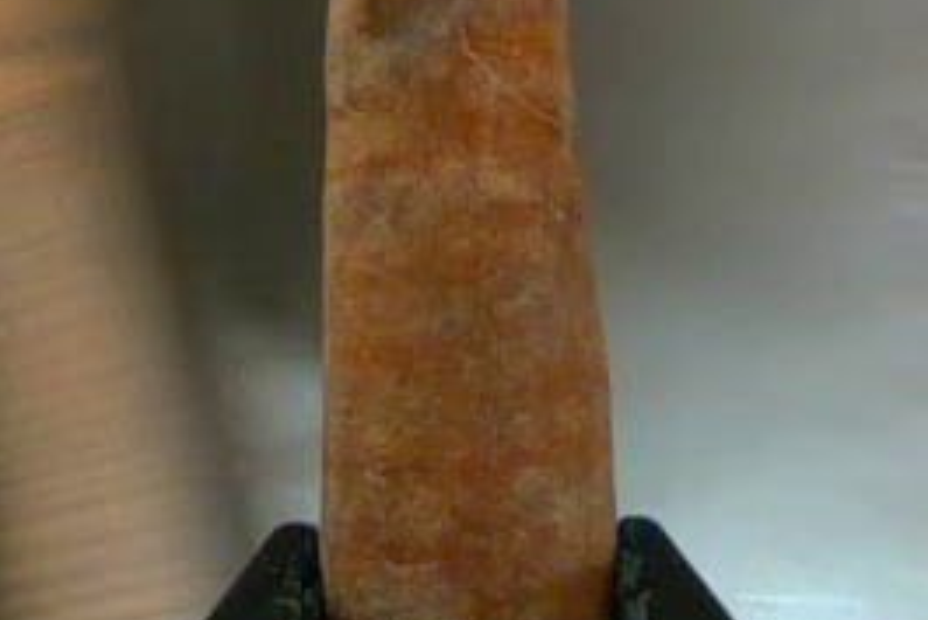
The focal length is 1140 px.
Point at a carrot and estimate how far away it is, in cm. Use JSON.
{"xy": [467, 390], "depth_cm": 8.2}
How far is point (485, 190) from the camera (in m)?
0.09
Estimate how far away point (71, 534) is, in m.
0.19
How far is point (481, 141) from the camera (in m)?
0.09
